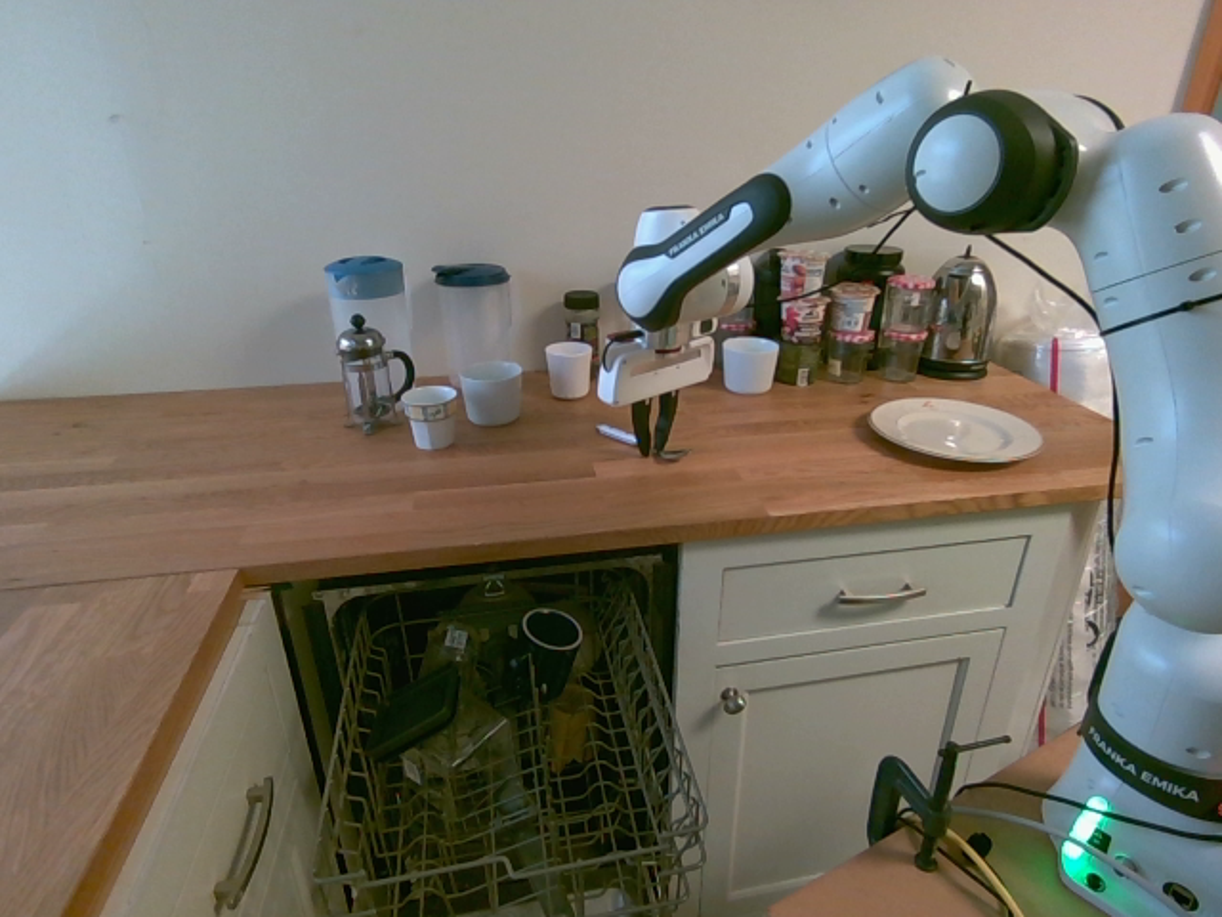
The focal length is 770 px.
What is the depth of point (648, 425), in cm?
109.8
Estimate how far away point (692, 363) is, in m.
1.10
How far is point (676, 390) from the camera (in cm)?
111.2
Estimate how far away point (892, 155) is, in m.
0.68
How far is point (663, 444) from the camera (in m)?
1.14
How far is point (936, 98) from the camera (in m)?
0.64
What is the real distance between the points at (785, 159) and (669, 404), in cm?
42.5
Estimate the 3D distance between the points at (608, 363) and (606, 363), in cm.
0.3
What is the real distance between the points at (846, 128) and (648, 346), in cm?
40.2
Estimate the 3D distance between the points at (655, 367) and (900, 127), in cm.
46.8
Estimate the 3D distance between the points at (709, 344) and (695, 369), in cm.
4.0
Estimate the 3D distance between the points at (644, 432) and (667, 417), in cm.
4.6
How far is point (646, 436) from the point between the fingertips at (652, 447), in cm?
4.0
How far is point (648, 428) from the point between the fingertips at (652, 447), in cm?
4.7
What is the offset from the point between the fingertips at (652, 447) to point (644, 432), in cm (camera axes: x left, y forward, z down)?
1.3, -4.1, -2.1
